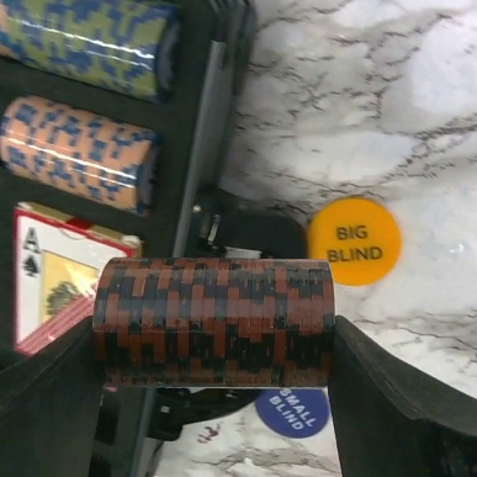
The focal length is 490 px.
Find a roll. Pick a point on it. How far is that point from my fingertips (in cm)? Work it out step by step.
Where the fingertips would meet: pixel (220, 325), depth ≈ 14.9 cm
Roll: pixel (176, 321), depth ≈ 13.0 cm
Forward = object depth - fingertip depth = 13.0 - 14.9 = -1.9 cm
Right of the fingertips ≈ -1.1 cm
Down from the fingertips ≈ -0.4 cm
Straight-line distance = √(forward² + right² + down²) = √((-1.9)² + (-1.1)² + (-0.4)²) = 2.2 cm
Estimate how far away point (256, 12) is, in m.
0.222
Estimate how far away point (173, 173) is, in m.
0.210
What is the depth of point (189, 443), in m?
0.351
